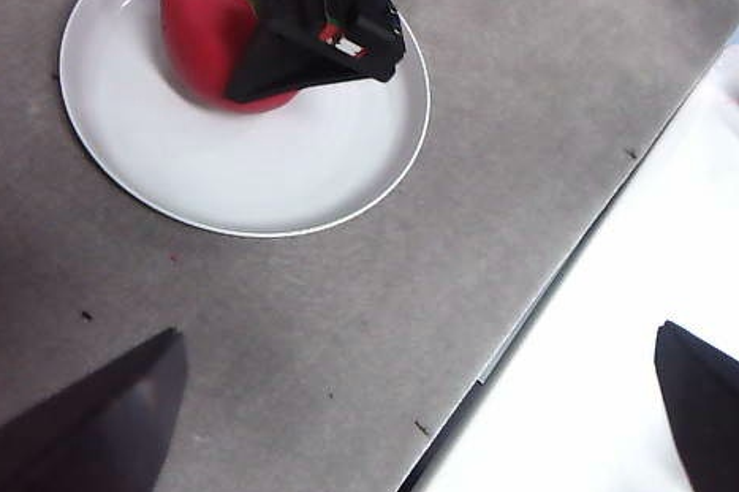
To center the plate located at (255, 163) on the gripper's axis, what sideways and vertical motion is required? Left 8.7 cm; down 5.4 cm.
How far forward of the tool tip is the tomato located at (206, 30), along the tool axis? Approx. 22.4 cm.
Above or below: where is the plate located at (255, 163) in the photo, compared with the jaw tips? Above.
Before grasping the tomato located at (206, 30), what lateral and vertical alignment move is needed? Left 9.9 cm; up 1.6 cm.
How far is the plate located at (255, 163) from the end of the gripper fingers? Approx. 26.3 cm.
